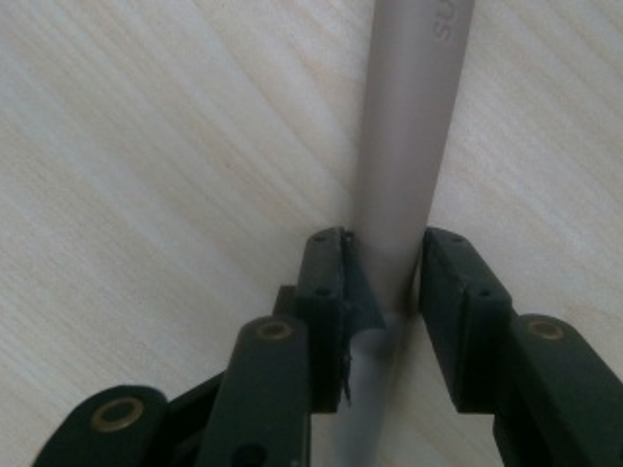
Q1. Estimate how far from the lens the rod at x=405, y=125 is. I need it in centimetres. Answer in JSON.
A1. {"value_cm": 8.5}

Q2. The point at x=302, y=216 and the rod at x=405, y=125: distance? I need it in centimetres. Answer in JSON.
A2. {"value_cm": 4.4}

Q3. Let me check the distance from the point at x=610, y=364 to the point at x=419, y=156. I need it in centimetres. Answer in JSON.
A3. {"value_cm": 9.2}

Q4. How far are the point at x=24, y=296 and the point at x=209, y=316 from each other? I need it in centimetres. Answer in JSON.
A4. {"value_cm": 5.3}

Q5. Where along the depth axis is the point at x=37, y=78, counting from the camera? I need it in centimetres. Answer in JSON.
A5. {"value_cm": 12.0}

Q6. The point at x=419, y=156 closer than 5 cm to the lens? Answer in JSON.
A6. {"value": false}

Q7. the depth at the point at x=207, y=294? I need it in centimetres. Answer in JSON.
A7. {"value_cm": 12.3}

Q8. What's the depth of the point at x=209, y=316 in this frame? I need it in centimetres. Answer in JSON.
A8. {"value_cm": 12.3}

